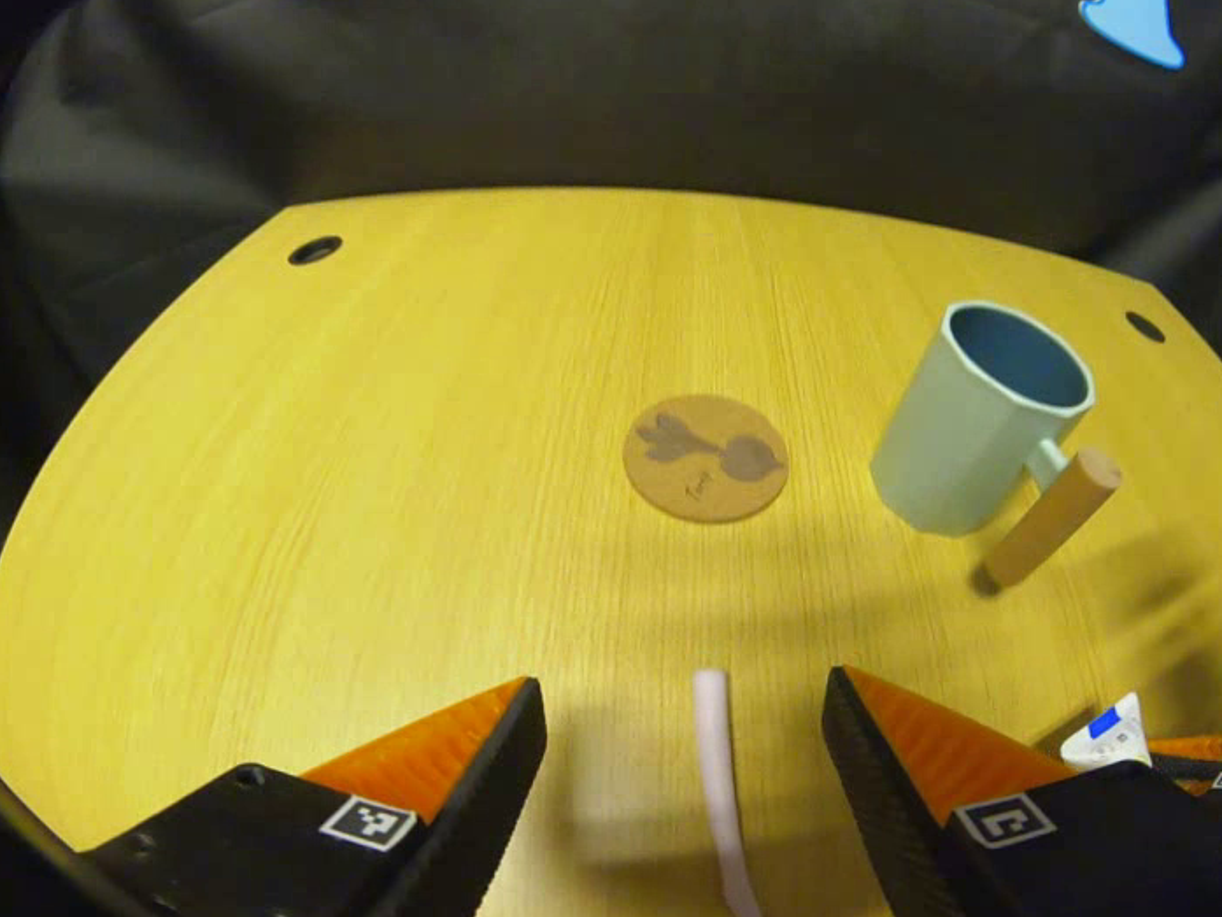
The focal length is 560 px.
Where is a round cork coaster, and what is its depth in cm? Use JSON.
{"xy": [705, 458], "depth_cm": 27.3}
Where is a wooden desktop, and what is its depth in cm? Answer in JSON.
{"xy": [353, 479], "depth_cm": 24.4}
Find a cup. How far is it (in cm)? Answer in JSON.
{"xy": [980, 418], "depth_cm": 20.3}
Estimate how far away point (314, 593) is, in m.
0.201
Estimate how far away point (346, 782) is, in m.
0.076
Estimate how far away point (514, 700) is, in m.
0.126
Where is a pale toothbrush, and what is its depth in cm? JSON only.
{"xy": [721, 812], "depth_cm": 15.9}
